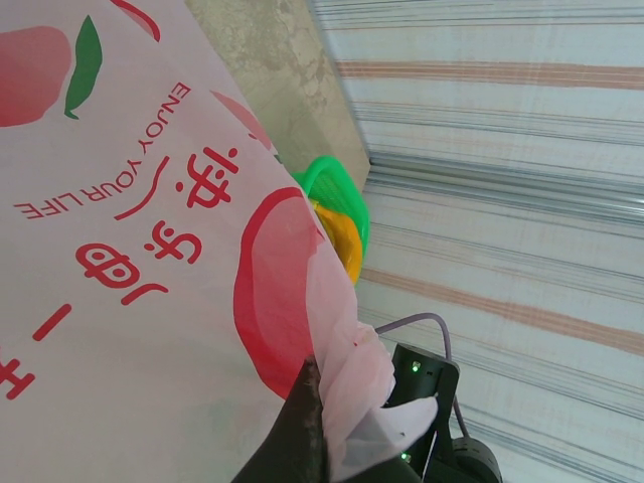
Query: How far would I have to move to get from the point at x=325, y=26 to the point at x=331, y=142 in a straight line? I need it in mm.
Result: Approximately 177 mm.
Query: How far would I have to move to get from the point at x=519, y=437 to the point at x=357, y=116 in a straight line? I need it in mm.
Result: Approximately 660 mm.
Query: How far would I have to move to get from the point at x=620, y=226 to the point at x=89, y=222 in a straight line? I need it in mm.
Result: Approximately 877 mm.
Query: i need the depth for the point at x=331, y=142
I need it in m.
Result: Approximately 0.674 m.
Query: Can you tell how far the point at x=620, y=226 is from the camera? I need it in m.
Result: Approximately 0.736 m.
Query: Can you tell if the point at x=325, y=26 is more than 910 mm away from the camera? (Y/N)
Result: N.
